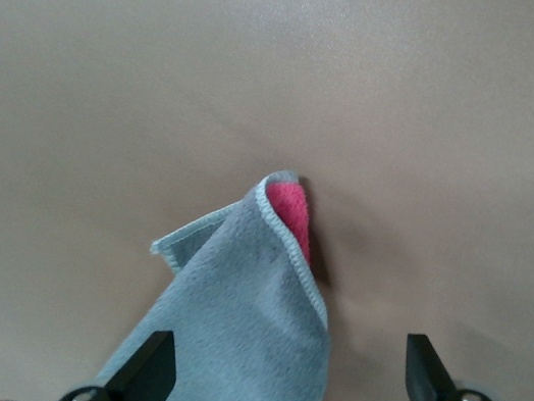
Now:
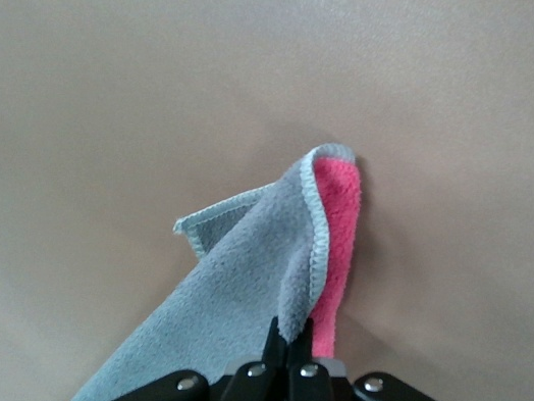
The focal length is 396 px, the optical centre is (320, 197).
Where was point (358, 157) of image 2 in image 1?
[301, 178]
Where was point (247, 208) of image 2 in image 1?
[213, 228]
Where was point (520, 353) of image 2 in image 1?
[449, 326]
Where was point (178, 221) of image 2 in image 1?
[154, 243]
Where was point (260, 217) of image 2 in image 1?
[224, 238]
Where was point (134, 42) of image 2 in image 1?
[102, 92]
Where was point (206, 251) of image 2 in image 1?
[181, 267]
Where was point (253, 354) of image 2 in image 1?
[228, 352]
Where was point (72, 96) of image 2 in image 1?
[51, 142]
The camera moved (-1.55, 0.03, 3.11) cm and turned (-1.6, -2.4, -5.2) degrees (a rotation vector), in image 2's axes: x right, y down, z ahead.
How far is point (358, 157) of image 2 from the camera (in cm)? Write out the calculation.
Same point in image 1: (301, 178)
Lens distortion: small
Without the rotation = (301, 178) rotated by (1.6, 2.4, 5.2) degrees = (320, 166)
Disparity in x = 320 - 358 = -38 px
Pixels from centre = 320 - 320 = 0 px
Depth = (focal length · move right - pixels from centre · move ahead) / disparity = (396 · (-1.55) - 0 · 3.11) / (-38) = (-613.8 - 0) / (-38) = -613.8 / (-38) = 16.2 cm
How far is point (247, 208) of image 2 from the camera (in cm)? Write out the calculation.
Same point in image 1: (213, 228)
Lens distortion: small
Without the rotation = (213, 228) rotated by (1.6, 2.4, 5.2) degrees = (229, 208)
Disparity in x = 229 - 247 = -18 px
Pixels from centre = 229 - 320 = -91 px
Depth = (focal length · move right - pixels from centre · move ahead) / disparity = (396 · (-1.55) - (-91) · 3.11) / (-18) = (-613.8 - (-283.01)) / (-18) = -330.79 / (-18) = 18.4 cm
